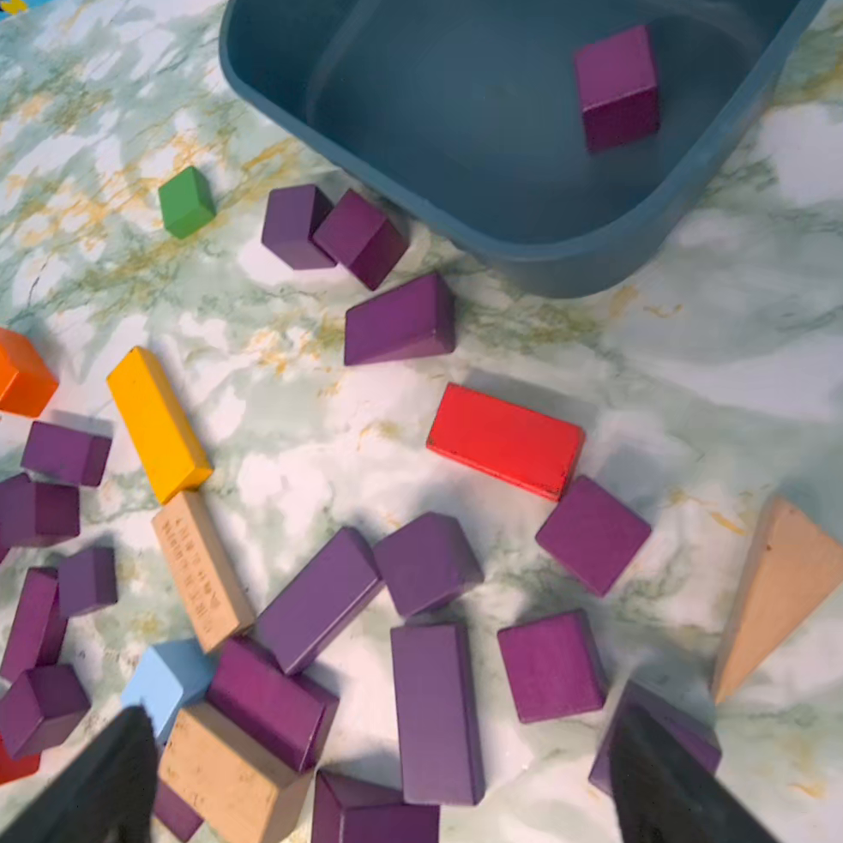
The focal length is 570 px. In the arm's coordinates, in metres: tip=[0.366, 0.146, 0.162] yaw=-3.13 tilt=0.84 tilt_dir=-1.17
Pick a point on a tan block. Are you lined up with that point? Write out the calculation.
Tan block: pixel (223, 773)
Going straight down, the gripper lands at: (506, 666)
Error right in the image: about -0.119 m
Error up in the image: about -0.044 m
Image right, in the arm's axes = (cos(yaw), sin(yaw)) = (cos(-3.13), sin(-3.13)) = (-1.000, -0.012)
Image up, in the arm's axes = (-sin(yaw), cos(yaw)) = (0.012, -1.000)
Move = error right * image right + error up * image up = -0.119 * (-1.000, -0.012) + (-0.044) * (0.012, -1.000) = (0.118, 0.045) m
Target = tip + move = (0.366, 0.146) + (0.118, 0.045) = (0.484, 0.191) m
Distance to move = sqrt(0.118^2 + 0.045^2) = 0.126 m
Lined up (within 0.02 m)? 0.126 >= 0.02, so no
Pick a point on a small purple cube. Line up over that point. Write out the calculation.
Small purple cube: pixel (594, 533)
Going straight down, the gripper lands at: (506, 666)
Error right in the image: about 0.033 m
Error up in the image: about 0.042 m
Image right, in the arm's axes = (cos(yaw), sin(yaw)) = (cos(-3.13), sin(-3.13)) = (-1.000, -0.012)
Image up, in the arm's axes = (-sin(yaw), cos(yaw)) = (0.012, -1.000)
Move = error right * image right + error up * image up = 0.033 * (-1.000, -0.012) + 0.042 * (0.012, -1.000) = (-0.032, -0.042) m
Target = tip + move = (0.366, 0.146) + (-0.032, -0.042) = (0.334, 0.104) m
Distance to move = sqrt((-0.032)^2 + (-0.042)^2) = 0.053 m
Already lined up (within 0.02 m)? 0.053 >= 0.02, so no
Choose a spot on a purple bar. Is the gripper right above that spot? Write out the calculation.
Purple bar: pixel (331, 590)
Going straight down, the gripper lands at: (506, 666)
Error right in the image: about -0.077 m
Error up in the image: about 0.024 m
Image right, in the arm's axes = (cos(yaw), sin(yaw)) = (cos(-3.13), sin(-3.13)) = (-1.000, -0.012)
Image up, in the arm's axes = (-sin(yaw), cos(yaw)) = (0.012, -1.000)
Move = error right * image right + error up * image up = -0.077 * (-1.000, -0.012) + 0.024 * (0.012, -1.000) = (0.077, -0.023) m
Target = tip + move = (0.366, 0.146) + (0.077, -0.023) = (0.443, 0.123) m
Distance to move = sqrt(0.077^2 + (-0.023)^2) = 0.080 m
Lined up (within 0.02 m)? 0.080 >= 0.02, so no
